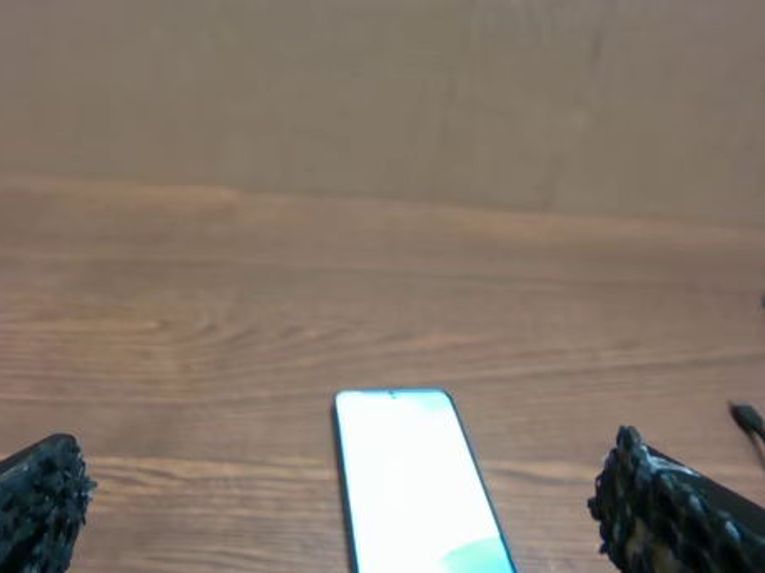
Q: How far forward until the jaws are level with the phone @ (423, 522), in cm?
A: Around 11.6 centimetres.
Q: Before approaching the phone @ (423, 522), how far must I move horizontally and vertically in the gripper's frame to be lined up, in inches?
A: Right 1.4 inches, down 6.1 inches.
